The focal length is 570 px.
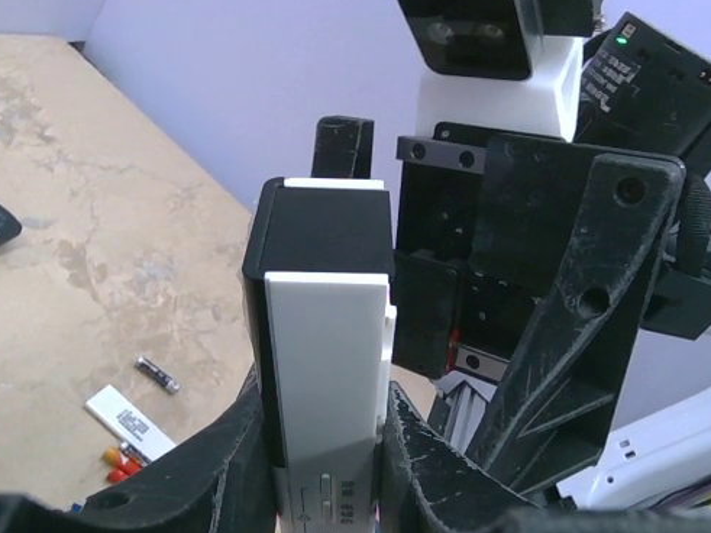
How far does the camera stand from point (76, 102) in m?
0.694

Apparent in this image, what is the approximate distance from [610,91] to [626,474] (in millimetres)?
352

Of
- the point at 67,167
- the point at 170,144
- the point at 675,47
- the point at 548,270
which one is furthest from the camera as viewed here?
the point at 170,144

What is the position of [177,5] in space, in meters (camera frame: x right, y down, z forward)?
(-0.237, -0.347, 0.770)

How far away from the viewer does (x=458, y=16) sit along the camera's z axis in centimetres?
18.0

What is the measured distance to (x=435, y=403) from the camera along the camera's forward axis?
0.759m

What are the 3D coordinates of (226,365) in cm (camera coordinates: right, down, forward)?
(-12.6, 9.8, 55.1)

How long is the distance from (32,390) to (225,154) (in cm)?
47.7

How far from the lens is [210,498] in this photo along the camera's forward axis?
0.073 meters

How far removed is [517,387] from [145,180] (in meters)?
0.614

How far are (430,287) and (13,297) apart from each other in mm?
384

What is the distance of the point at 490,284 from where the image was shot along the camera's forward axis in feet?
0.712

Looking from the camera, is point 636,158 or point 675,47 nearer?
point 636,158

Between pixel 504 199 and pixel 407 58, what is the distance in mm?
552

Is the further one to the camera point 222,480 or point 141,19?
point 141,19

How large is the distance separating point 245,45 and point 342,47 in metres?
0.135

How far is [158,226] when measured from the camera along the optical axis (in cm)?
63.1

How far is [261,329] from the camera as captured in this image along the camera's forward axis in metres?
0.088

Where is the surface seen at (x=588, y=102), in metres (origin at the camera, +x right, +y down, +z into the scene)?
(0.096, -0.068, 0.235)

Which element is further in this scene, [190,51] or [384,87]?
[190,51]

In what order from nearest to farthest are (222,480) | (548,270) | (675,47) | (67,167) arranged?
(222,480), (548,270), (675,47), (67,167)

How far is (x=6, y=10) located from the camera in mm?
681

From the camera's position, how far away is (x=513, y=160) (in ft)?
0.617
